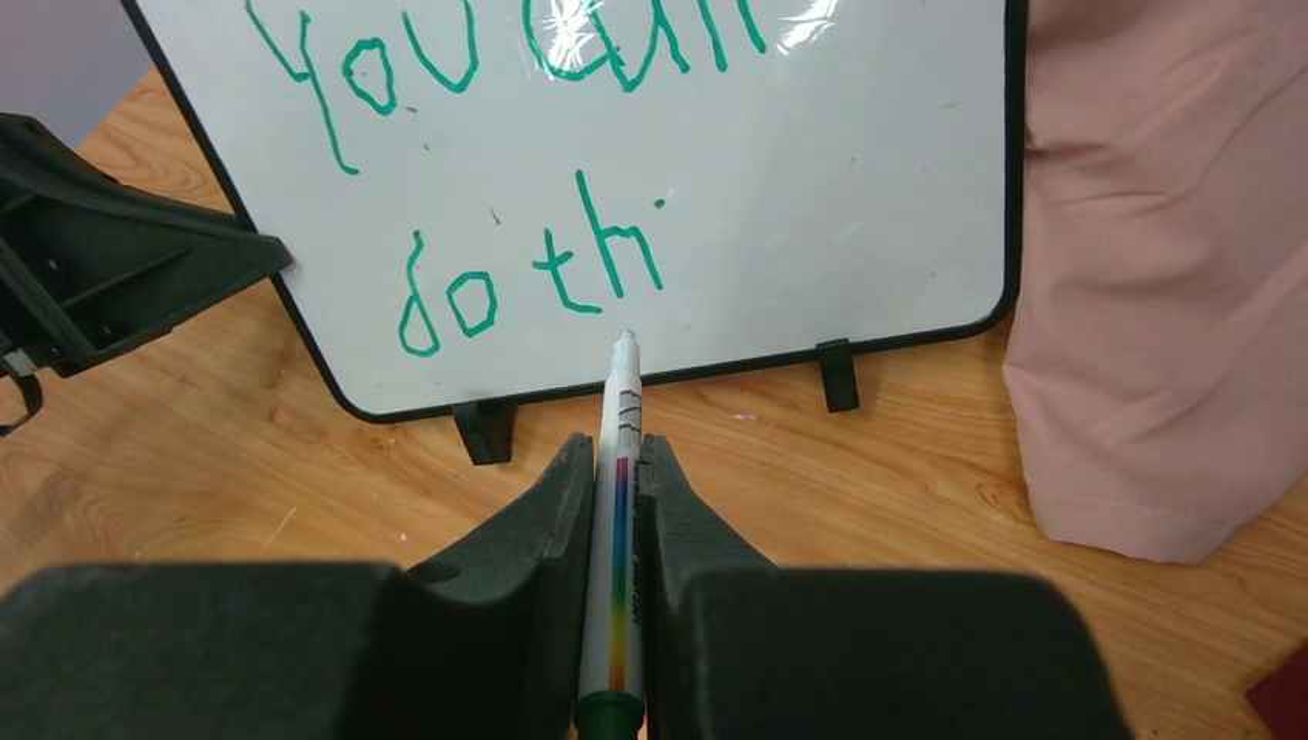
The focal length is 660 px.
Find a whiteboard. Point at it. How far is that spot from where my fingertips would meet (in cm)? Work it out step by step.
Where the fingertips would meet: pixel (621, 454), depth ~ 14.9 cm
Whiteboard: pixel (542, 173), depth ~ 24.8 cm
Forward = object depth - fingertip depth = 24.8 - 14.9 = 9.9 cm
Right of the fingertips ~ -3.4 cm
Down from the fingertips ~ -9.2 cm
Straight-line distance = sqrt(forward**2 + right**2 + down**2) = sqrt(9.9**2 + (-3.4)**2 + (-9.2)**2) = 13.9 cm
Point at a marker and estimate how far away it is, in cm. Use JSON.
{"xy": [611, 686], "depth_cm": 8.5}
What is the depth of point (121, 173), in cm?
49.1
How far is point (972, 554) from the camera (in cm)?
25.0
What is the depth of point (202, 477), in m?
0.35
